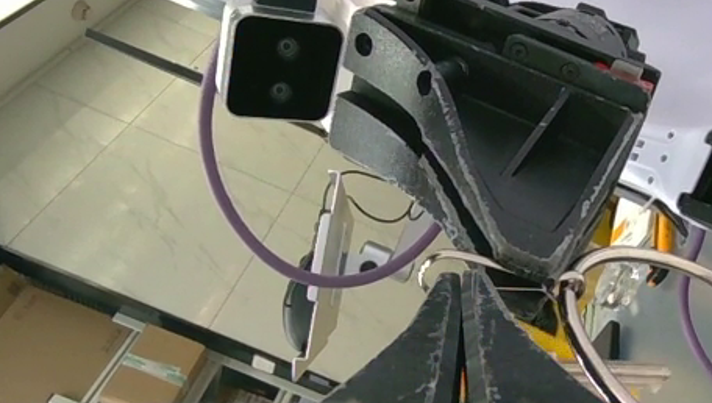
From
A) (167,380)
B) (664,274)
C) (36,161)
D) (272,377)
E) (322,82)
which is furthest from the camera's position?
(36,161)

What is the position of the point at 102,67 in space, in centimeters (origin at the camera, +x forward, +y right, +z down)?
(331.3, -113.7, -61.2)

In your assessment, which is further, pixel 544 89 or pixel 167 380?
pixel 167 380

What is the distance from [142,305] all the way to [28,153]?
853mm

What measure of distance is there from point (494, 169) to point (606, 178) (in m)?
0.033

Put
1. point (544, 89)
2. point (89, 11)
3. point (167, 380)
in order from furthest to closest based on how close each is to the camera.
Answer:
point (89, 11)
point (167, 380)
point (544, 89)

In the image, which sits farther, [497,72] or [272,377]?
[272,377]

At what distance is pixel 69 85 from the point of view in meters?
3.230

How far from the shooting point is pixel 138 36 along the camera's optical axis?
11.013 feet

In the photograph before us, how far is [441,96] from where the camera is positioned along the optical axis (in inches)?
7.69

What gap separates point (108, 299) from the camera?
266.7 centimetres

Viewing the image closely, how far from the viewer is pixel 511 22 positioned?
0.736 ft

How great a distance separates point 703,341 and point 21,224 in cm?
272.2

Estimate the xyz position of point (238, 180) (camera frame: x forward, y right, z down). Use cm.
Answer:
(304.9, -49.2, -9.2)

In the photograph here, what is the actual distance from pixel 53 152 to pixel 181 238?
667mm

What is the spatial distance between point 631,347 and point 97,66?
3055 mm

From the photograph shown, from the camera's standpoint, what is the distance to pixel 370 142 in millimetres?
234

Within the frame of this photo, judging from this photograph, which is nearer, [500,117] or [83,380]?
[500,117]

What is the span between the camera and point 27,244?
2.762 meters

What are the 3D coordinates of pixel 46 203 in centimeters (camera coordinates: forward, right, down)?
(286.6, -118.9, 0.9)

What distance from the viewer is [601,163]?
7.20 inches

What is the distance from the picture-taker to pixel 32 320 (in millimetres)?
2618
